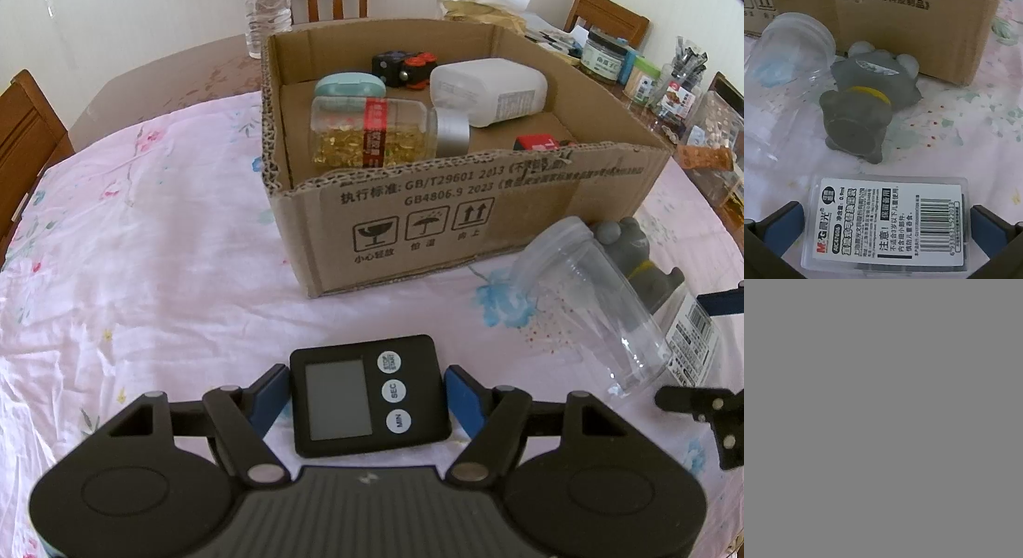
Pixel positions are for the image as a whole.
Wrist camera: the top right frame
What's the real length of the white barcode label at [886, 223], longest dimension? Report lengths in metres. Answer: approximately 0.077 m
